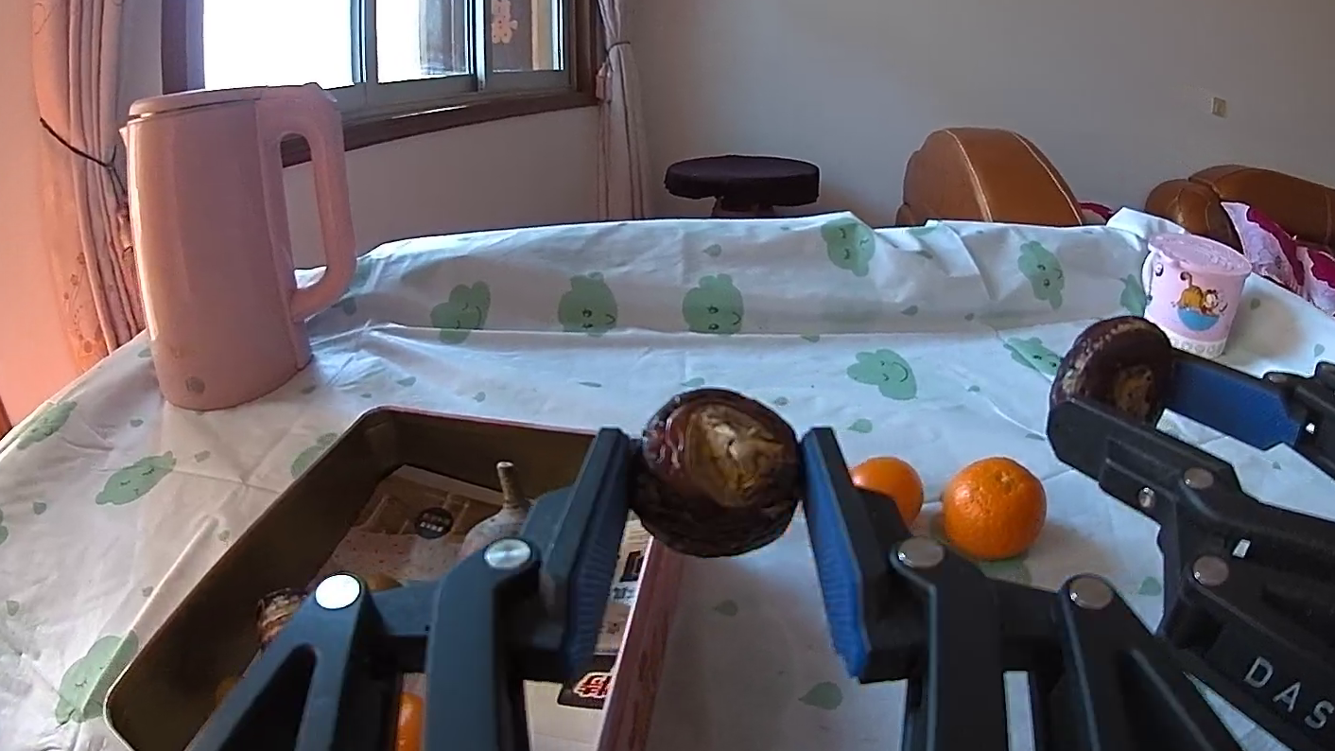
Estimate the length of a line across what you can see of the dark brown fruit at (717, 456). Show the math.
Real span ≈ 3.5 cm
Edge pixels: (709, 557), (724, 389)
Span in pixels = √((724 − 709)² + (557 − 389)²) = 169 px
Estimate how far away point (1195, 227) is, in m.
1.744
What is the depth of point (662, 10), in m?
2.377
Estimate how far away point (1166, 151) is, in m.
2.017
